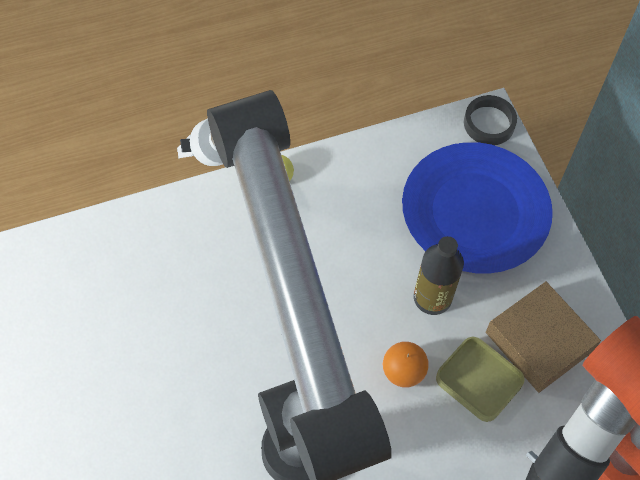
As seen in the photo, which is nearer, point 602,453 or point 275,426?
point 602,453

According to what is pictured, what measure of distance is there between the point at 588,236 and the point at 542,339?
2.547 ft

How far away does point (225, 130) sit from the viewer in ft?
5.011

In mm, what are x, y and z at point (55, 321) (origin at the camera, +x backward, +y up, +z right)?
(-1825, -134, -436)

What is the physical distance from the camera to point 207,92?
2.895 meters

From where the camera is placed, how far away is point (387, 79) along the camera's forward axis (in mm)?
2933

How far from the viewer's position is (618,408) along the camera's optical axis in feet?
4.130

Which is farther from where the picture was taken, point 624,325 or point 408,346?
point 408,346

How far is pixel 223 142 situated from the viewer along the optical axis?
1.527 meters

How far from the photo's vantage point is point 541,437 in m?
1.759

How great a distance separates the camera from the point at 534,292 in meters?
1.825

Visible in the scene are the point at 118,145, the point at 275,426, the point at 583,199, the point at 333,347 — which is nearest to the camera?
the point at 333,347

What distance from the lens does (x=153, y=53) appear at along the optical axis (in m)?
2.948

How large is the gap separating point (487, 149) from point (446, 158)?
7.7 cm

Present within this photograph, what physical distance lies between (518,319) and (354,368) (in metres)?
0.279

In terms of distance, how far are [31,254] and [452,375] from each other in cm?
73.7

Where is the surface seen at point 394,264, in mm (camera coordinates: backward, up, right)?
(-1894, -42, 128)
